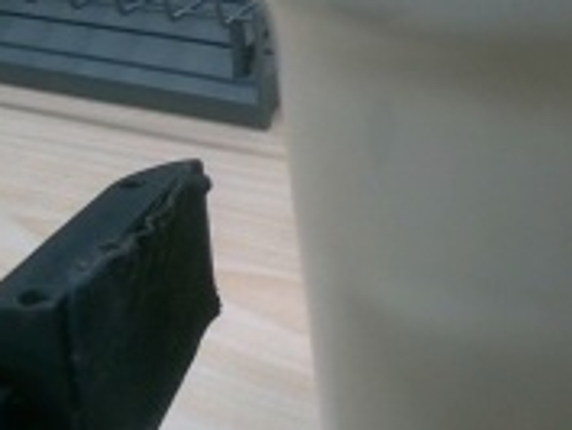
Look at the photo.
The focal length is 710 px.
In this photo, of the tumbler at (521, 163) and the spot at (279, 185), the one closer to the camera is the tumbler at (521, 163).
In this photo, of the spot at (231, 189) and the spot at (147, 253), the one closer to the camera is the spot at (147, 253).
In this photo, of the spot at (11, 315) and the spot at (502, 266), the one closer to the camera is the spot at (11, 315).
